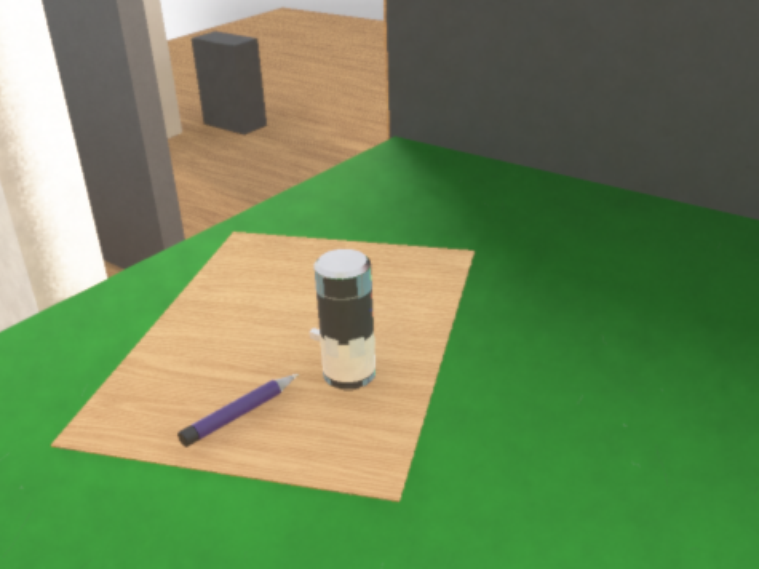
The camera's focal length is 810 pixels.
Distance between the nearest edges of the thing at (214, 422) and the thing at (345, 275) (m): 0.025
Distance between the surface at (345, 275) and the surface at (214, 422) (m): 0.182
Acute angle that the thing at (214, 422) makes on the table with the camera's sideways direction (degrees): 44
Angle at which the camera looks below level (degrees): 30
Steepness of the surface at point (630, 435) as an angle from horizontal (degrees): 0
